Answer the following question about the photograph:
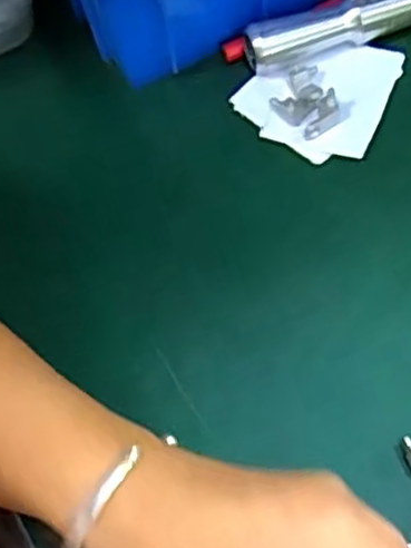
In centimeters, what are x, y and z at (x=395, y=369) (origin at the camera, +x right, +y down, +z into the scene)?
(8.9, 4.4, 32.2)

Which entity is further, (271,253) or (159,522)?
(271,253)

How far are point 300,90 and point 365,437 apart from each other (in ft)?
0.623

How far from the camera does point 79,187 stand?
1.341 ft

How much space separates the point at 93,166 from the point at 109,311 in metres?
0.087

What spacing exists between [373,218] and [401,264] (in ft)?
0.094

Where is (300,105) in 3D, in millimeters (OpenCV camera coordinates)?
(51, -85, 389)

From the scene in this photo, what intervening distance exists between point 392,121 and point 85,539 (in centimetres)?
26.7

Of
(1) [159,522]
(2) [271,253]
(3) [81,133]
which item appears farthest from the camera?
(3) [81,133]

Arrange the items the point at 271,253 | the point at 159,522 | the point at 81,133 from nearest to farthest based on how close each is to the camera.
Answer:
the point at 159,522 < the point at 271,253 < the point at 81,133

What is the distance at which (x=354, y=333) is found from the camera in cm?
33.4

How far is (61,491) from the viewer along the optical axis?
0.236 metres

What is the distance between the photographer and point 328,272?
352 mm

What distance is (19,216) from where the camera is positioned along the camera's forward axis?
1.348 ft

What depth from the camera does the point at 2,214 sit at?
16.32 inches

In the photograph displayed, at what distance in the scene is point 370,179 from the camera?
37.3 cm

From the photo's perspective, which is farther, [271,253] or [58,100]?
[58,100]

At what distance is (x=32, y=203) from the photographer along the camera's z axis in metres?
0.412

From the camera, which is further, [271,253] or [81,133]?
[81,133]

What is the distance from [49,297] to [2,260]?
0.115 feet

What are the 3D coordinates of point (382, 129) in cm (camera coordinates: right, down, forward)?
(9.3, -7.3, 38.2)

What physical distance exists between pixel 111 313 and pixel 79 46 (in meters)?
0.157

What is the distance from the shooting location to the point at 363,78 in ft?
1.307
